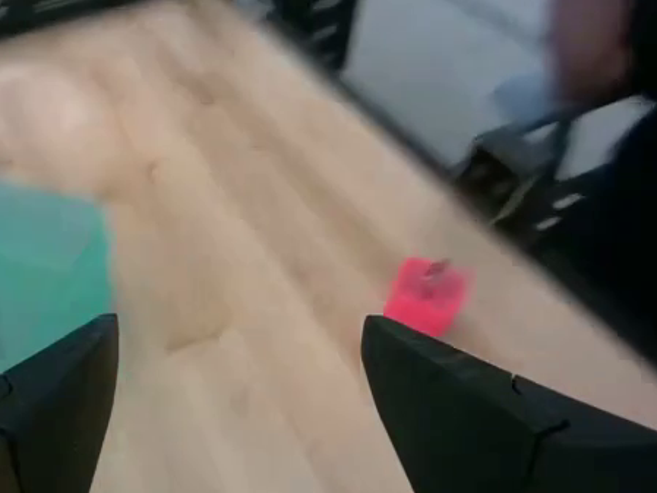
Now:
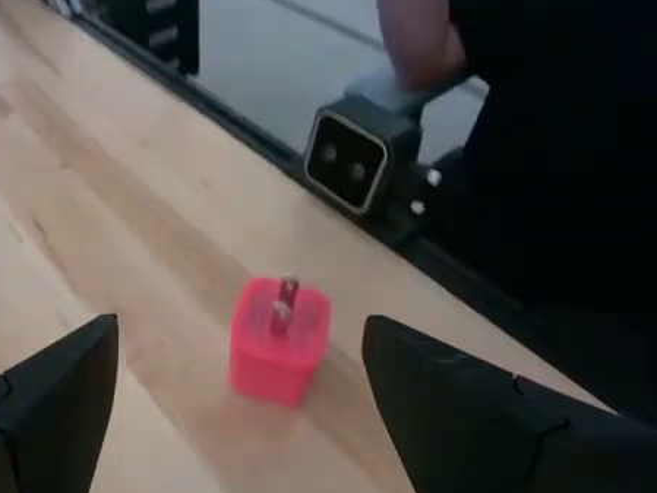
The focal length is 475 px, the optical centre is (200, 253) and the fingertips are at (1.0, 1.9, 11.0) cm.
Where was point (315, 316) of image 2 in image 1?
[452, 289]
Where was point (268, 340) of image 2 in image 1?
[419, 300]
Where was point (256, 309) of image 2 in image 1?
[412, 278]
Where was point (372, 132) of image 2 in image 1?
[515, 165]
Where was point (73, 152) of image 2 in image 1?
[262, 139]
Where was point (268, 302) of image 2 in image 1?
[419, 275]
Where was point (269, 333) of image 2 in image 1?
[421, 296]
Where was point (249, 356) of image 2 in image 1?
[405, 309]
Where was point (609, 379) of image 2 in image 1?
out of view
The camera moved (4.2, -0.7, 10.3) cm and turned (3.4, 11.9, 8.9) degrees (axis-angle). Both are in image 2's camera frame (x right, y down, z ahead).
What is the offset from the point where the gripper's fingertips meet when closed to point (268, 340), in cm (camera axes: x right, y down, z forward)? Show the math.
Same point in image 1: (419, 300)
Lens distortion: small
Corrected for the turn = (419, 300) rotated by (-3.4, -11.9, -8.9) degrees = (316, 299)
Disparity in x = 316 - 268 = 48 px
Pixels from centre = 316 - 200 = 116 px
Depth = (focal length · move right - pixels from centre · move ahead) / disparity = (475 · 4.2 - 116 · 10.3) / 48 = (1995 - 1194.8) / 48 = 800.2 / 48 = 16.7 cm
Right of the camera = (x - centre x) · depth / focal length = (268 - 200) · 16.7 / 475 = 2.4 cm
Down from the camera = (y - centre y) · depth / focal length = (340 - 253) · 16.7 / 475 = 3.1 cm
Offset = (right, down, depth) - fingertips = (2.4, 3.1, 16.7) - (1.0, 1.9, 11.0) = (1.4, 1.2, 5.7) cm
Is that point where the fingertips would close? no
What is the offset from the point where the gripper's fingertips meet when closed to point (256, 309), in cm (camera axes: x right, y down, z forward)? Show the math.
Same point in image 1: (412, 278)
Lens distortion: small
Corrected for the turn = (412, 278) rotated by (-3.4, -11.9, -8.9) degrees = (306, 280)
Disparity in x = 306 - 256 = 50 px
Pixels from centre = 306 - 200 = 106 px
Depth = (focal length · move right - pixels from centre · move ahead) / disparity = (475 · 4.2 - 106 · 10.3) / 50 = (1995 - 1091.8) / 50 = 903.2 / 50 = 18.1 cm
Right of the camera = (x - centre x) · depth / focal length = (256 - 200) · 18.1 / 475 = 2.1 cm
Down from the camera = (y - centre y) · depth / focal length = (309 - 253) · 18.1 / 475 = 2.1 cm
Offset = (right, down, depth) - fingertips = (2.1, 2.1, 18.1) - (1.0, 1.9, 11.0) = (1.1, 0.2, 7.1) cm
Is that point where the fingertips would close? no
